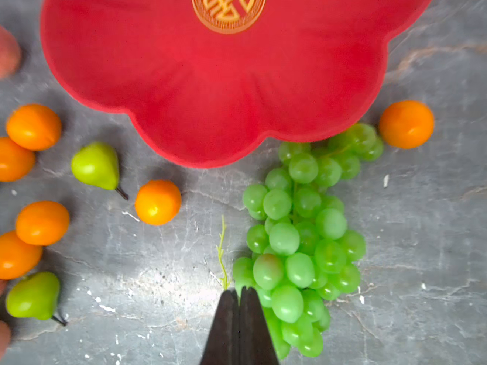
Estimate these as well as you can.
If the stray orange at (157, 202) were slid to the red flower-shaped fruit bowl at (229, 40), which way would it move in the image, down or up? up
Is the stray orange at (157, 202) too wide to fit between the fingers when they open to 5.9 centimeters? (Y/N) N
